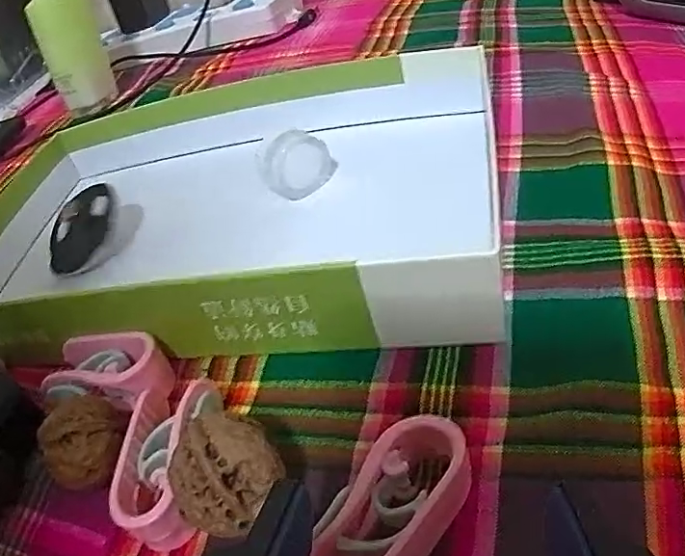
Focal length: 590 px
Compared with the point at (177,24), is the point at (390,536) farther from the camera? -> No
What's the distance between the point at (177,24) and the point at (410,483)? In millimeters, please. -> It's about 477 mm.
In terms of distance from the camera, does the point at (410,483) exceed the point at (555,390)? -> No
